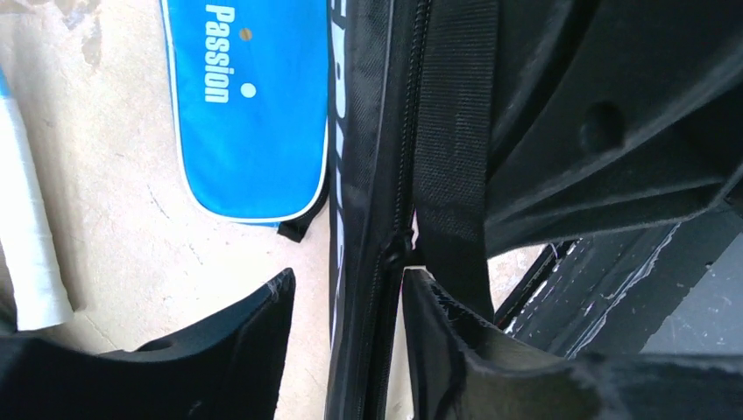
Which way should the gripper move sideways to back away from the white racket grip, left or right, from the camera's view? Right
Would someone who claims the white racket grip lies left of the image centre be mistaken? No
